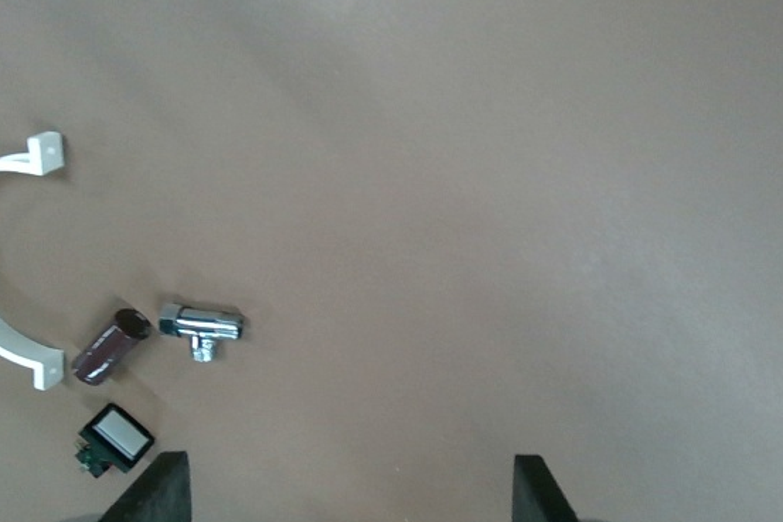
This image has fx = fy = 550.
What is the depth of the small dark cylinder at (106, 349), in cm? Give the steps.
Physical size ≈ 6.8 cm
Edge pixels: (78, 378), (142, 314)
Size in pixels = √((142 − 78)² + (378 − 314)²) = 91 px
Distance from the camera = focal length × physical size / size in pixels = 550 × 6.8 / 91 = 41.1 cm
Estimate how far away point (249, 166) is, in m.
0.377
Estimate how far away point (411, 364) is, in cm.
41.3
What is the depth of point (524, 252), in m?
0.377
